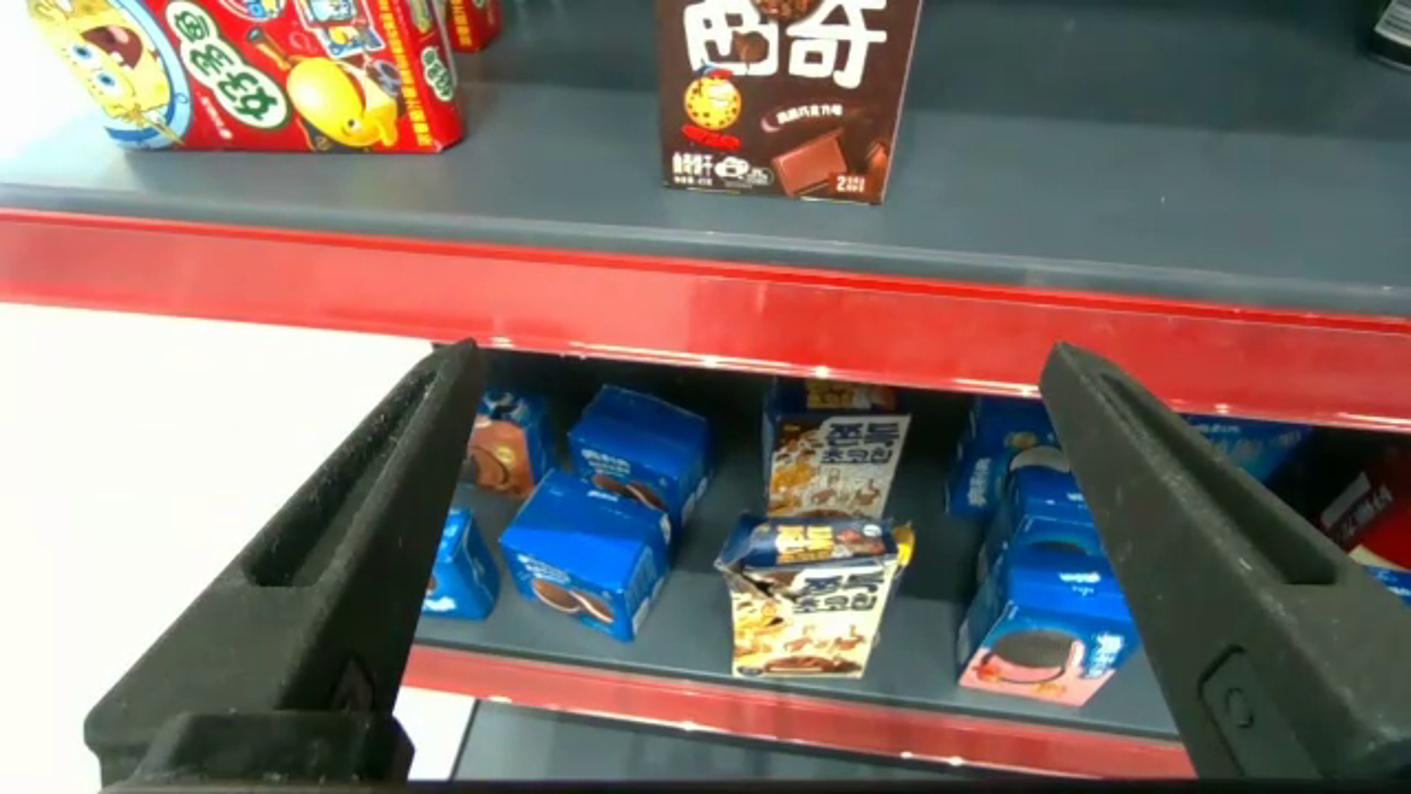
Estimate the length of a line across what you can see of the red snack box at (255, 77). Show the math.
True size ≈ 14.8 cm
Opposite edges: (76, 77), (455, 77)
Size in the image = 455 − 76 = 379 px
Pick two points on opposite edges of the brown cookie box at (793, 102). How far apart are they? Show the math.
True size ≈ 8.6 cm
Opposite edges: (660, 102), (902, 102)
Size in the image = 902 − 660 = 242 px
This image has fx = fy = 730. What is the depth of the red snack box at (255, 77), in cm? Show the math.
Depth = focal length × true size ÷ size in the image = 730 × 14.8 ÷ 379 = 28.5 cm
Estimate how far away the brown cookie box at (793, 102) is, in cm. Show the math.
Depth = focal length × true size ÷ size in the image = 730 × 8.6 ÷ 242 = 25.9 cm
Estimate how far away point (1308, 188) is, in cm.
29.4
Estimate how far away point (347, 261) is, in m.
0.274
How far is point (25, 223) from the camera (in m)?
0.283
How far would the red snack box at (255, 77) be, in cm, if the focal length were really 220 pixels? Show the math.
Depth = focal length × true size ÷ size in the image = 220 × 14.8 ÷ 379 = 8.6 cm
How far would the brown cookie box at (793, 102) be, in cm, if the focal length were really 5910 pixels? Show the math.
Depth = focal length × true size ÷ size in the image = 5910 × 8.6 ÷ 242 = 210.0 cm
